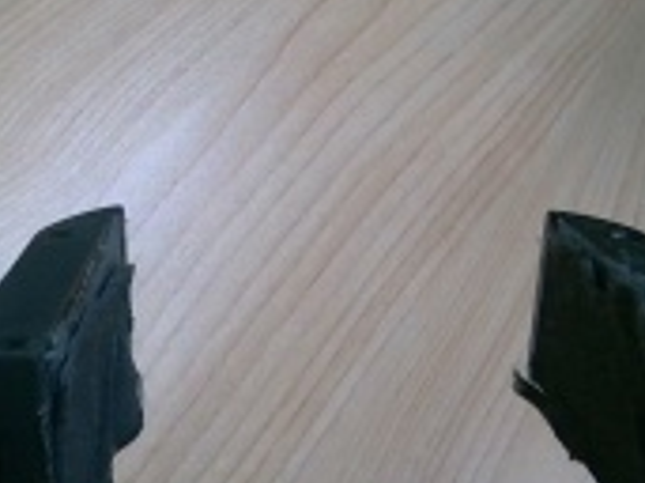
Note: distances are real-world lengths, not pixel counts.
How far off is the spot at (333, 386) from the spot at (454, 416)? ~33 millimetres.
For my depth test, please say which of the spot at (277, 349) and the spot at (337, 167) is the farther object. The spot at (337, 167).
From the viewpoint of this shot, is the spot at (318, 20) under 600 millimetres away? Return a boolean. True
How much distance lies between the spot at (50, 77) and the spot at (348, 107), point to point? ~86 millimetres.
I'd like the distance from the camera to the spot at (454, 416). ~209 millimetres.
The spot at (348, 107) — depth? ~244 millimetres.
